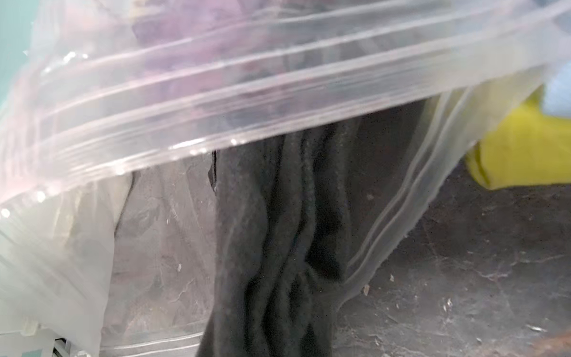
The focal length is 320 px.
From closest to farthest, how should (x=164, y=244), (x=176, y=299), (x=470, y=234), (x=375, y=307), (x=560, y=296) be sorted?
(x=560, y=296) < (x=470, y=234) < (x=375, y=307) < (x=176, y=299) < (x=164, y=244)

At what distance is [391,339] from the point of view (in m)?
0.210

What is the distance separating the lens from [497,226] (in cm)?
18.1

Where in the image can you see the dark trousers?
[271,279]

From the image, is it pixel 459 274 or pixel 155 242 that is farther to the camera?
pixel 155 242

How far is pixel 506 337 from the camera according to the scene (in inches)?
6.91

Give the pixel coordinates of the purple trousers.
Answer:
(231,4)

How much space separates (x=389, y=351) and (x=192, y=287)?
208 mm

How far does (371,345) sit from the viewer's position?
21.7 centimetres

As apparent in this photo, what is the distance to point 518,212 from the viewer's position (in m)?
0.175

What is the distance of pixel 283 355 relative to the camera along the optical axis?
7.2 centimetres

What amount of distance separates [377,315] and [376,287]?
0.015 m

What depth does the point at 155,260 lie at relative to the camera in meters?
0.400

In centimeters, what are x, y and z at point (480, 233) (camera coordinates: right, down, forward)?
(10.3, 2.5, 18.5)

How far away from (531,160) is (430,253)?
101mm

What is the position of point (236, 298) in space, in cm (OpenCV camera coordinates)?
(-1.1, 2.3, 7.2)

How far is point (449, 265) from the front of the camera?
0.194 m

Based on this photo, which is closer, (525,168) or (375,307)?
(525,168)

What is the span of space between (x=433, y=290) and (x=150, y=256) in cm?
33.4
